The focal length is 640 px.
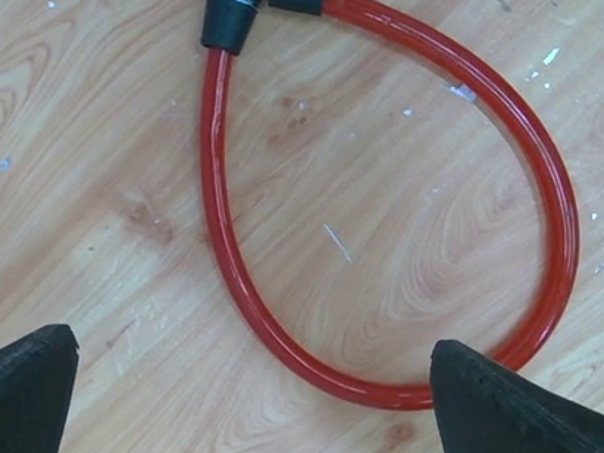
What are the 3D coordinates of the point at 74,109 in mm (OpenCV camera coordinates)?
(-116, -59, 317)

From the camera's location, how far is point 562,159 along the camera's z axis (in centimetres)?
31.6

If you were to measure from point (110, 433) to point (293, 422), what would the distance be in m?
0.10

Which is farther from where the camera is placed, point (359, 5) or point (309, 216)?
point (309, 216)

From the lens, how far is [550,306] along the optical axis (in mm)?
312

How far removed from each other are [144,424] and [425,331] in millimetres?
155

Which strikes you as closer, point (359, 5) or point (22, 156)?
point (359, 5)

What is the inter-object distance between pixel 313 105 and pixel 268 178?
42 mm

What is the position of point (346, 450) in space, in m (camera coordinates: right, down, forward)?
(0.023, 0.117, 0.328)

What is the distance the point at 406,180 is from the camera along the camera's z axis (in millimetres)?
318

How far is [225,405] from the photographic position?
1.073 ft

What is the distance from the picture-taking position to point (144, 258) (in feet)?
1.05

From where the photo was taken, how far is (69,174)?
1.046ft

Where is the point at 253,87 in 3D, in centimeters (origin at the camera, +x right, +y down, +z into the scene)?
(-2.4, -6.8, 31.5)

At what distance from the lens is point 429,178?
317 mm

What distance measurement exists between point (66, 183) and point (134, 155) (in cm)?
3.9

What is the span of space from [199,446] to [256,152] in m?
0.16

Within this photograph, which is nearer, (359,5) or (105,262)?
(359,5)

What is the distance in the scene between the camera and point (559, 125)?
0.32m

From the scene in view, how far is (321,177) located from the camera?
1.043ft

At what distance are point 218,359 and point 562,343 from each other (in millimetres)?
173
